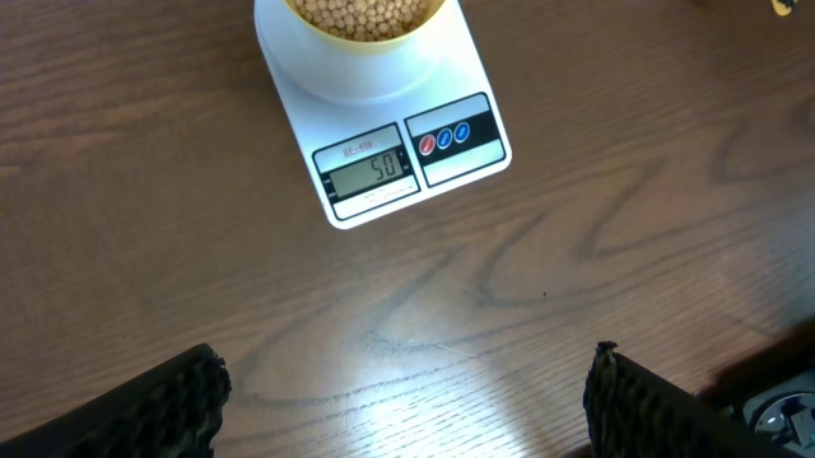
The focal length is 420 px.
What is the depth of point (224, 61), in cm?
31.8
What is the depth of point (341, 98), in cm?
29.7
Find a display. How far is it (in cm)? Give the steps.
Location: (375, 171)
Edge pixels: (333, 185), (399, 162)
Size in the image = sqrt((399 - 333)^2 + (185 - 162)^2) = 70 px
True size ≈ 5.2 cm
Distance from the camera = focal length * true size / size in the image = 420 * 5.2 / 70 = 31.2 cm
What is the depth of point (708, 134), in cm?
36.0
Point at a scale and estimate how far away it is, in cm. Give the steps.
Location: (391, 112)
Edge pixels: (290, 119), (475, 49)
Size in the image = sqrt((475 - 290)^2 + (119 - 49)^2) = 198 px
True size ≈ 15.0 cm
Distance from the camera = focal length * true size / size in the image = 420 * 15.0 / 198 = 31.8 cm
